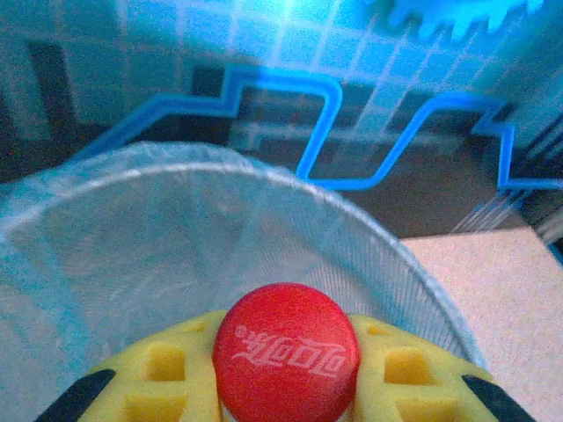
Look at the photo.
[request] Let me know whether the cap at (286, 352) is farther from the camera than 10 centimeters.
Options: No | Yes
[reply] No
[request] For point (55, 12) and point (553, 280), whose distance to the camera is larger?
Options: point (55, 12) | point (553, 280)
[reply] point (553, 280)
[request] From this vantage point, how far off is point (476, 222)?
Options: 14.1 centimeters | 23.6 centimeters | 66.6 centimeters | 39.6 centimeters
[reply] 66.6 centimeters
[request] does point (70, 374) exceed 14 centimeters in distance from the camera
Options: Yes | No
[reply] Yes
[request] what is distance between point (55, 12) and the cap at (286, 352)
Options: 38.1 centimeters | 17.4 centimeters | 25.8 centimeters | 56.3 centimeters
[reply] 25.8 centimeters
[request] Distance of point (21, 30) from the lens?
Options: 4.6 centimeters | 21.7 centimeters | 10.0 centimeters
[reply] 21.7 centimeters
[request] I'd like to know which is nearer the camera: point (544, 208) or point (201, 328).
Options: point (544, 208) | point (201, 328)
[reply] point (201, 328)
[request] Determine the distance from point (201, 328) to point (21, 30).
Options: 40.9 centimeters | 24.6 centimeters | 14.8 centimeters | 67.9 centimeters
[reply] 24.6 centimeters
